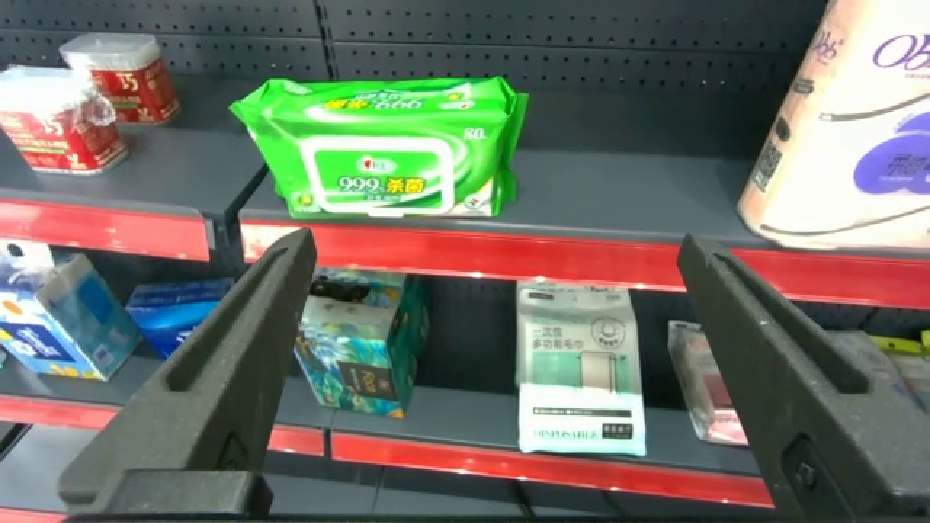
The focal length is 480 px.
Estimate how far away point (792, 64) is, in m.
0.554
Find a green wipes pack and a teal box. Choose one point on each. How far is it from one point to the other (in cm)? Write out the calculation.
Green wipes pack: pixel (385, 150), depth ≈ 34.7 cm
Teal box: pixel (364, 321), depth ≈ 57.9 cm
Gap in the image plane ≈ 16.2 cm
Depth gap = 57.9 − 34.7 = 23.2 cm
Straight-line distance = √(gap in the image plane² + depth gap²) = √(16.2² + 23.2²) = 28.3 cm
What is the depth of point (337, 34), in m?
0.580
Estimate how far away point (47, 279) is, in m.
0.632
